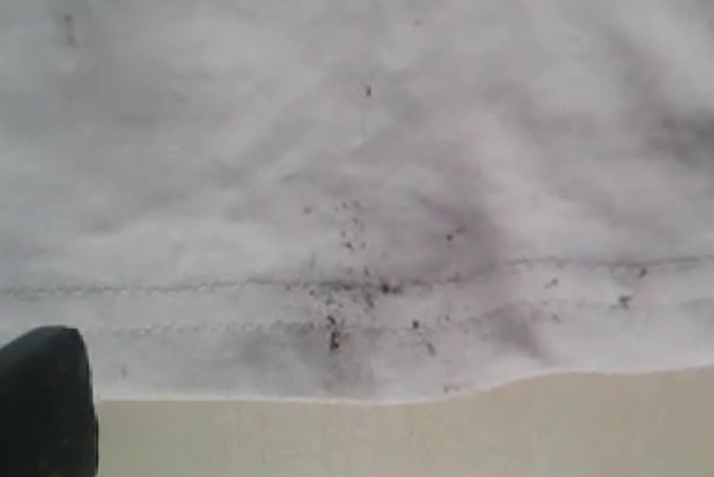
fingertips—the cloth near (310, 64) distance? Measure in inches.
2.0 inches
